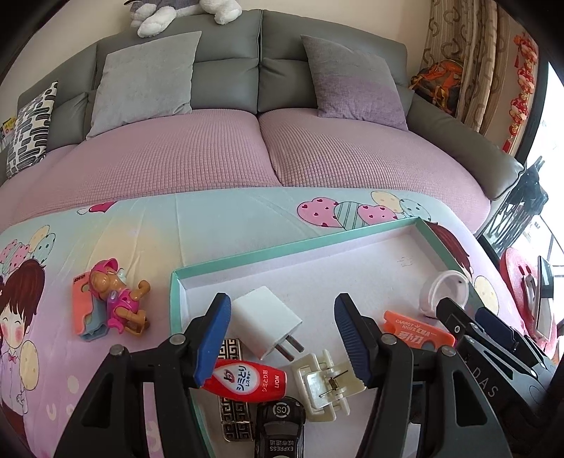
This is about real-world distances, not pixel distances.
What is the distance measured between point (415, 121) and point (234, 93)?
0.820m

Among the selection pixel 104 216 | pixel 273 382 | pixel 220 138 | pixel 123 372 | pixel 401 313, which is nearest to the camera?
pixel 123 372

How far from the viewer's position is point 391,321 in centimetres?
15.2

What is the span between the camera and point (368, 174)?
39.2 cm

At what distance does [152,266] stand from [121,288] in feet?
0.157

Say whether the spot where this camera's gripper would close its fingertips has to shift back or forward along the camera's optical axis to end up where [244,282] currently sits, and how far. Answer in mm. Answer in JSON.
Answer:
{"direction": "forward", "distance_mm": 62}

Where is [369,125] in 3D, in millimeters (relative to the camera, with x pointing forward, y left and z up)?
(601, -296, 391)

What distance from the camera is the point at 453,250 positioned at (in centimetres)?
24.0

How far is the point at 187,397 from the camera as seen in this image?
4.8cm

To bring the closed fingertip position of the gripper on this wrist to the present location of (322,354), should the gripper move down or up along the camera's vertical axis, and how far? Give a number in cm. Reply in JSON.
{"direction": "down", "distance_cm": 3.8}

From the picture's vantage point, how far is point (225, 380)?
0.345 feet

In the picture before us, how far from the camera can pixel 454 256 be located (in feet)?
0.764

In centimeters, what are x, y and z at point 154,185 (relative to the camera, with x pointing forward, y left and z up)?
(30.3, 20.8, 9.4)

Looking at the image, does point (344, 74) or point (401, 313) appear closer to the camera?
point (401, 313)

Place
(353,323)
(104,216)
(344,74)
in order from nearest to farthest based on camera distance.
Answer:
1. (353,323)
2. (104,216)
3. (344,74)

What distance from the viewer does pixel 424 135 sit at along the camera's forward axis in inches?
28.72

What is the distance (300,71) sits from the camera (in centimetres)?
62.7

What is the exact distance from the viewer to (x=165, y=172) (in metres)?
0.325

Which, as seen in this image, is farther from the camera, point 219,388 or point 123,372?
point 219,388

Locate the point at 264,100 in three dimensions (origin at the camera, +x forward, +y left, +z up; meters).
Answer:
(0.699, 0.065, 0.544)

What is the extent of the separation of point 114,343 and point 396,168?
558 millimetres

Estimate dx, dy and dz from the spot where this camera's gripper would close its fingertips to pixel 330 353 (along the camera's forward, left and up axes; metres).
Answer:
(0.024, -0.040, -0.054)

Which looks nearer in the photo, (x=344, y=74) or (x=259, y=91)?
(x=344, y=74)

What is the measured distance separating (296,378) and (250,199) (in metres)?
0.218

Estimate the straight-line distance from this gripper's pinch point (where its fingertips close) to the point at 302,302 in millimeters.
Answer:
60

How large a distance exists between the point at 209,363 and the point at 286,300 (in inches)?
4.54

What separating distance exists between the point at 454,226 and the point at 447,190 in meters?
0.227
